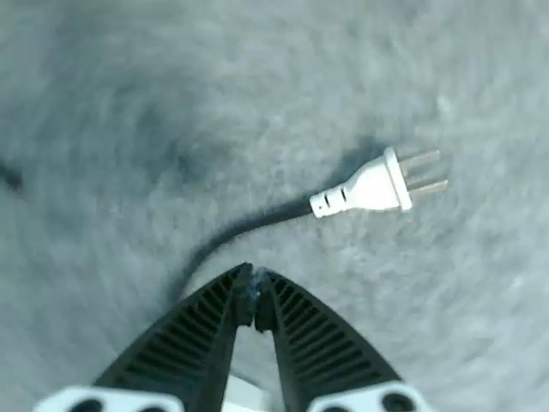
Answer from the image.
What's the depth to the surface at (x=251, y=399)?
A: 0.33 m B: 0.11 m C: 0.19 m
C
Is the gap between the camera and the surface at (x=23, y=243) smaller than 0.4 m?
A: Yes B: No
A
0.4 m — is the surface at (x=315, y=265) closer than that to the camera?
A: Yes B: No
A
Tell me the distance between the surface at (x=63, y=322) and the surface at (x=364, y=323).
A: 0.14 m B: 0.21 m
A
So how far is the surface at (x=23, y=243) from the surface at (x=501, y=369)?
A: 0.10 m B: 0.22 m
B
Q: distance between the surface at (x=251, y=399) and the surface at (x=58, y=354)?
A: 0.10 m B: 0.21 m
A
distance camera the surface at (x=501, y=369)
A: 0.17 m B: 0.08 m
A
